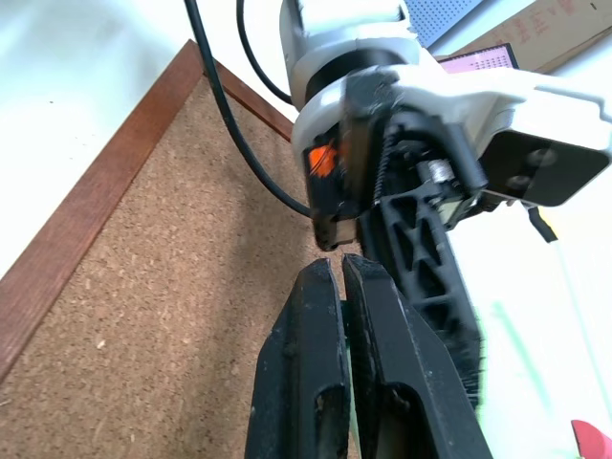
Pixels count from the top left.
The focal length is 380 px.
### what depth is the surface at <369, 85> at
I'd estimate 96 mm.

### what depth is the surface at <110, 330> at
I'd estimate 132 mm.

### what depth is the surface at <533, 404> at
I'd estimate 359 mm.

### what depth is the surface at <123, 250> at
I'd estimate 146 mm.

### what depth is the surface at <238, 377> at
I'd estimate 158 mm.

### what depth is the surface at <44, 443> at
I'd estimate 108 mm.

